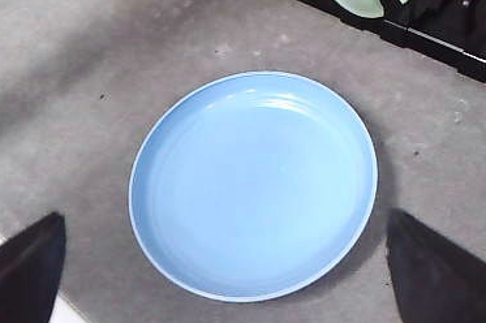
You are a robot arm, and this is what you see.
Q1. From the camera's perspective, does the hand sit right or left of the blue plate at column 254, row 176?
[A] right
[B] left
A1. B

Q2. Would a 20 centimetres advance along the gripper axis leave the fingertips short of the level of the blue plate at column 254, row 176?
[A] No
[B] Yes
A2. B

